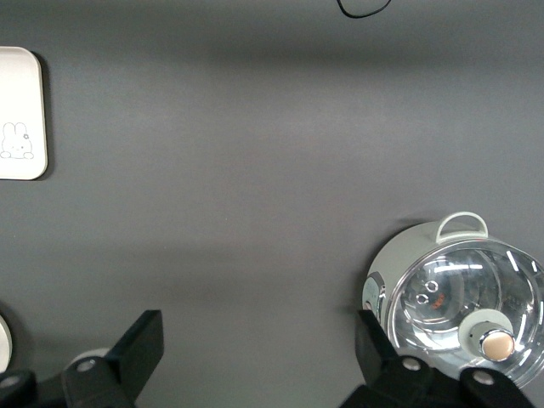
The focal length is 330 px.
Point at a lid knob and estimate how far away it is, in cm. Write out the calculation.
Position in the image: (496, 342)
Opposite edges: (482, 351), (513, 340)
Size in the image = √((513 − 482)² + (351 − 340)²) = 33 px
True size ≈ 4.0 cm
Distance = focal length × true size / size in the image = 330 × 4.0 / 33 = 40.0 cm
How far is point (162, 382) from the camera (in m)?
0.63
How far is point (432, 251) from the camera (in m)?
0.47
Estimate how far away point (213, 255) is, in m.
0.59
